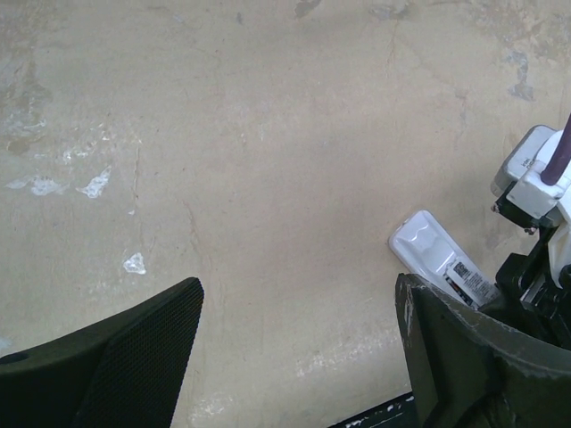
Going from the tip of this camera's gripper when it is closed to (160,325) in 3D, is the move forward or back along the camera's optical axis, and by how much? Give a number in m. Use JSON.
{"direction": "back", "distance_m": 0.033}

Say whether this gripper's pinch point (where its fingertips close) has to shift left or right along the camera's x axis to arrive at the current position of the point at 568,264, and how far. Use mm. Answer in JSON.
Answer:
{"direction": "right", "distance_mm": 147}

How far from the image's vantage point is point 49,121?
0.323m

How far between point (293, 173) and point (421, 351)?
0.781 feet

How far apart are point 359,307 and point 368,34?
0.863 feet

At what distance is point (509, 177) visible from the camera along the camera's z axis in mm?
180

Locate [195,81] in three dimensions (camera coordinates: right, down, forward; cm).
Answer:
(-7.7, -11.5, 34.2)

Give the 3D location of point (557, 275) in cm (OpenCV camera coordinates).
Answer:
(14.8, 3.4, 19.3)

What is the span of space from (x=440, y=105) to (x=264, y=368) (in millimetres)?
299

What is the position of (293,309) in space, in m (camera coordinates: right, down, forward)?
(0.008, 0.083, 0.330)

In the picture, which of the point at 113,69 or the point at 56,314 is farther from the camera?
the point at 113,69

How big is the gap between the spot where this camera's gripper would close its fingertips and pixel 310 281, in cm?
19.0

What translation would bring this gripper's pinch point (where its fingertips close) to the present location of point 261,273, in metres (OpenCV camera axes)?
(-0.027, 0.025, 0.182)

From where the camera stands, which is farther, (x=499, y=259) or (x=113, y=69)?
(x=499, y=259)

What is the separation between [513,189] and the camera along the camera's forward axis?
0.176m

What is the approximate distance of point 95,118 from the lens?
328 mm

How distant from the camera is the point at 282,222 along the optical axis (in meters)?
0.337

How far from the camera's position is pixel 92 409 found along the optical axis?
0.272ft

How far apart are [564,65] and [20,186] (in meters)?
0.544

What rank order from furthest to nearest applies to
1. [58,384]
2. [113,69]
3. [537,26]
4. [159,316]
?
[537,26], [113,69], [159,316], [58,384]

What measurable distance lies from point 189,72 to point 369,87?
165 millimetres

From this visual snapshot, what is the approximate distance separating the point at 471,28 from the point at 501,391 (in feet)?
1.391

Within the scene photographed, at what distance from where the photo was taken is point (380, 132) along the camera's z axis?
0.360m

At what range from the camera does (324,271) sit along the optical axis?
13.28 inches

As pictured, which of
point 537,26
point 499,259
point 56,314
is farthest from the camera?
point 537,26

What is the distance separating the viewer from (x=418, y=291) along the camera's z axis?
12.9 cm
